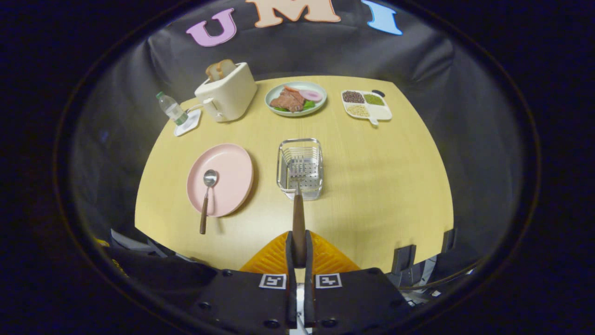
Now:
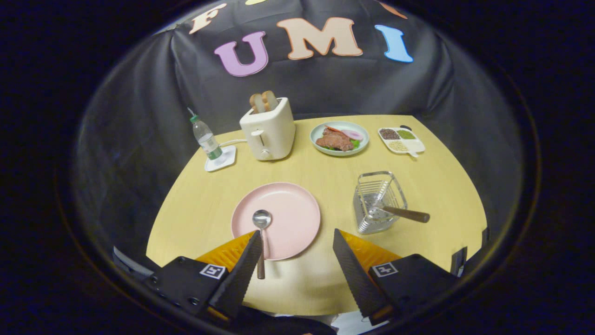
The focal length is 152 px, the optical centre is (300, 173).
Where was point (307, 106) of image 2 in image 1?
[277, 66]
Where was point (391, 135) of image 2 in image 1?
[355, 98]
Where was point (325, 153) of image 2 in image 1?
[277, 113]
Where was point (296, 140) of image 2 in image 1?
[254, 100]
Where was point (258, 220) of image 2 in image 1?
[207, 179]
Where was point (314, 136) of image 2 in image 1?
[270, 96]
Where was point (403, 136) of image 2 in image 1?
[369, 101]
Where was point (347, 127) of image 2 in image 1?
[308, 87]
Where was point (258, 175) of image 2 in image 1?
[215, 135]
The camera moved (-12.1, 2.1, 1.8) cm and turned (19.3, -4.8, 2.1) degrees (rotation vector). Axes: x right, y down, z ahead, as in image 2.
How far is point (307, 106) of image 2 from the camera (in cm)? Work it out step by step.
Match in image 1: (277, 66)
Lens distortion: too large to triangulate
Estimated depth ≈ 72.4 cm
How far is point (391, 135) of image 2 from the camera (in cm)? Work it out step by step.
Match in image 1: (355, 98)
Lens distortion: too large to triangulate
Estimated depth ≈ 48.6 cm
